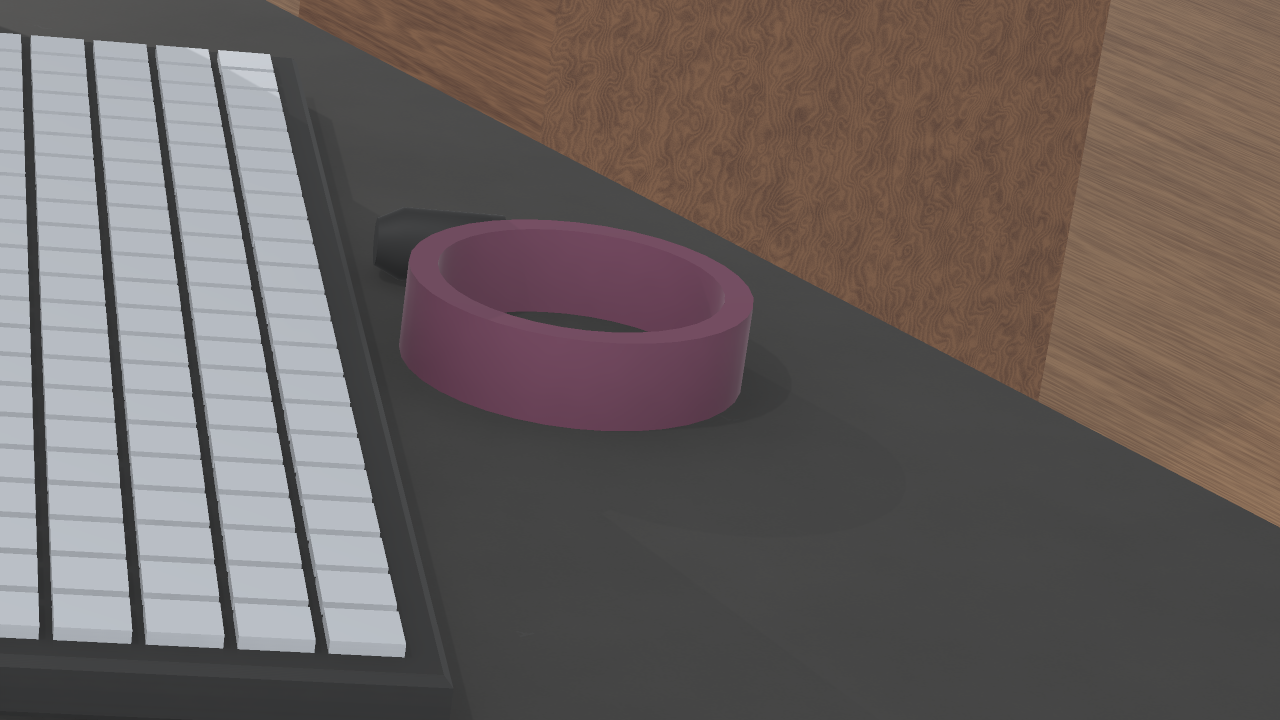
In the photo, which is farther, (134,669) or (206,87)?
(206,87)

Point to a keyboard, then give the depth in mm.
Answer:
(190,407), 906 mm

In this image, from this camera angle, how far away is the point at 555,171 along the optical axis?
1.164 metres

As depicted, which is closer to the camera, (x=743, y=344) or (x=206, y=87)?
(x=743, y=344)

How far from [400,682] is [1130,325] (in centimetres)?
242.2

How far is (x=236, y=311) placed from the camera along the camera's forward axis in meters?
0.970

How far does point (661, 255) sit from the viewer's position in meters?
1.036

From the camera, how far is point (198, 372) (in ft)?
3.070

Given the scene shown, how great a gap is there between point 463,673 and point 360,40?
161.8 cm

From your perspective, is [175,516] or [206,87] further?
[206,87]

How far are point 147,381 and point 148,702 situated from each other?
0.148 m

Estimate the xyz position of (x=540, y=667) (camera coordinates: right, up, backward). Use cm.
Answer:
(-2.2, -6.7, -83.8)

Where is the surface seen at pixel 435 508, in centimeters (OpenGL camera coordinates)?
(-4.9, -3.5, -91.2)

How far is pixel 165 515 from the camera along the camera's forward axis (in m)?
0.846

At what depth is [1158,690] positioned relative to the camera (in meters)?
0.870

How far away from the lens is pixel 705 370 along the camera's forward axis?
3.220 ft

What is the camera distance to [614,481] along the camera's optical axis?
0.942 m

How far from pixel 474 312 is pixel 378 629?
180 millimetres
